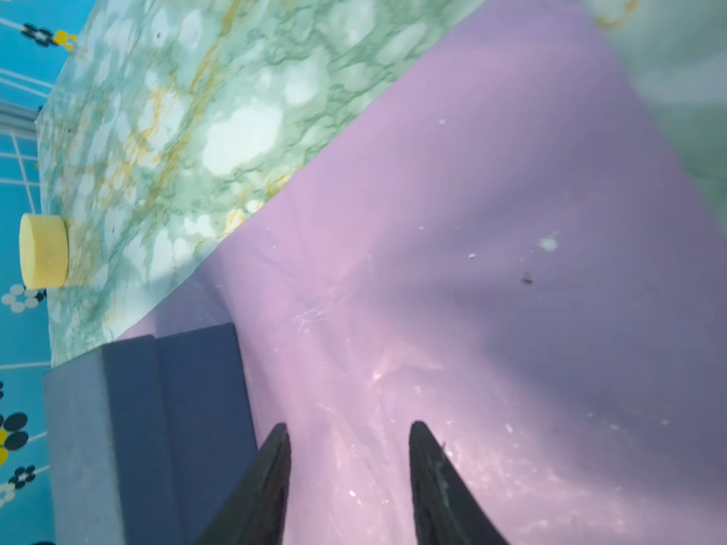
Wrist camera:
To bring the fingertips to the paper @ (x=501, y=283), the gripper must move 0.058 meters right, 0.031 meters up and 0.036 meters forward.
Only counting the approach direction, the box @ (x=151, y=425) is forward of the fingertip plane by 0.039 meters.
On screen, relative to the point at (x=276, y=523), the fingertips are higher.
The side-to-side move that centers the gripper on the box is 0.096 meters left.
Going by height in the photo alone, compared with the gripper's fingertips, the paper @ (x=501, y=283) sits higher.
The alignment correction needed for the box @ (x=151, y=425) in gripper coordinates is 0.096 meters left and 0.046 meters down.
